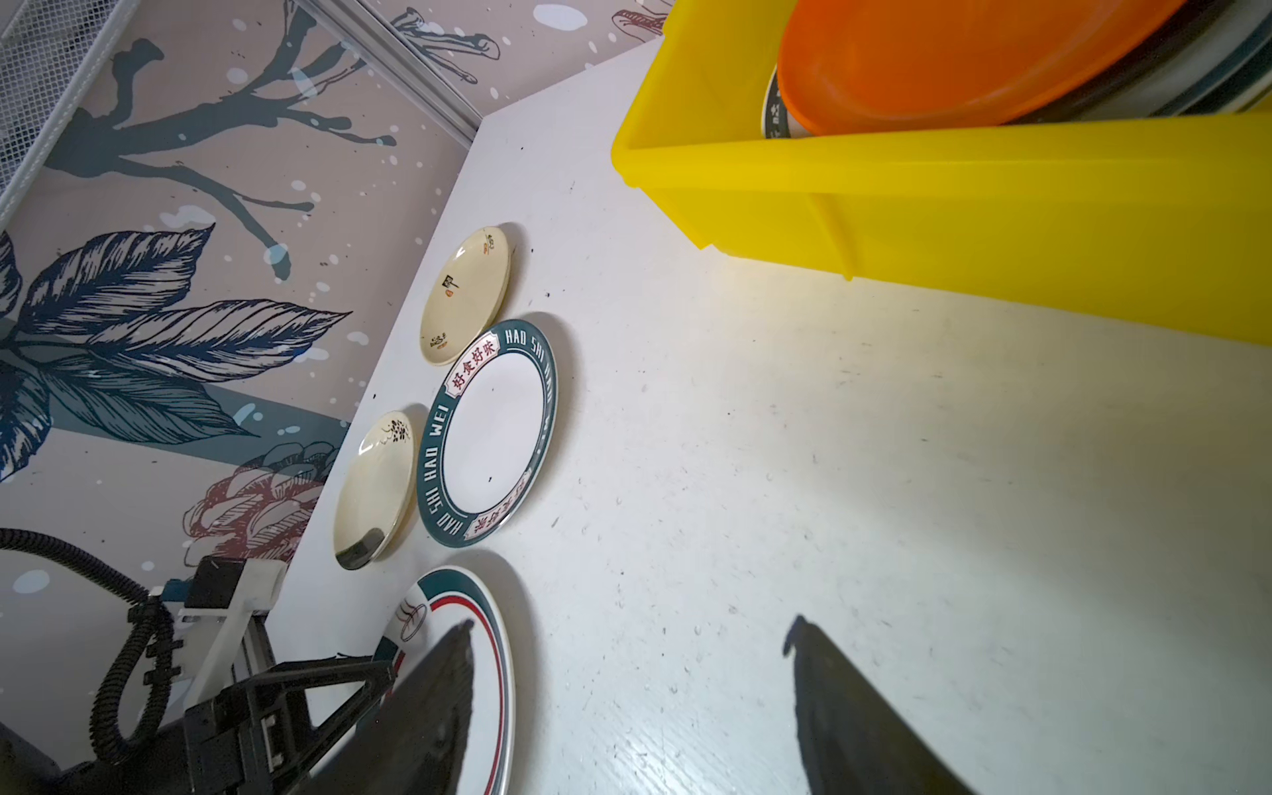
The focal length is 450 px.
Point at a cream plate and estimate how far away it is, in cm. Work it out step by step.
Location: (466, 296)
Edge pixels: (435, 364), (498, 227)
Apparent span = √((498 − 435)² + (364 − 227)²) = 151 px
Physical span ≈ 15.1 cm
Distance = focal length × physical span ÷ apparent span = 450 × 15.1 ÷ 151 = 45.0 cm
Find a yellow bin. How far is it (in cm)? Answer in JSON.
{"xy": [1115, 219], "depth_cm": 12.1}
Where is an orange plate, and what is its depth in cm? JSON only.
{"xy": [881, 64], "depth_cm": 19.8}
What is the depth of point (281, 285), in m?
0.578
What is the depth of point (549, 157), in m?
0.488
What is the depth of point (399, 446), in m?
0.485
